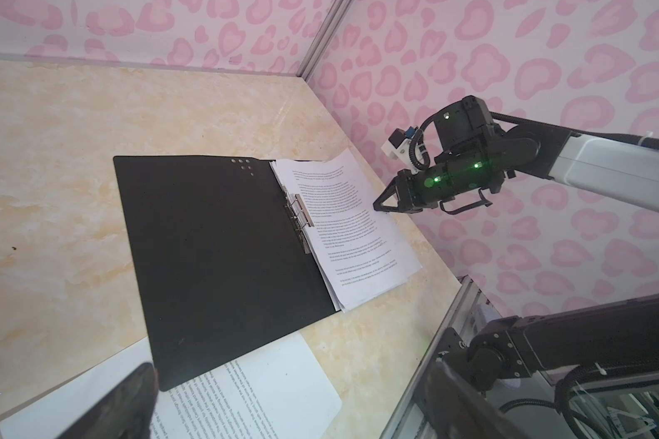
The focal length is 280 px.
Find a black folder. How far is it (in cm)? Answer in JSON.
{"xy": [229, 276], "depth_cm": 39.7}
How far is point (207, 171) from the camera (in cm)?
47.7
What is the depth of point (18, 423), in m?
0.236
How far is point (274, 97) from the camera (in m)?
0.713
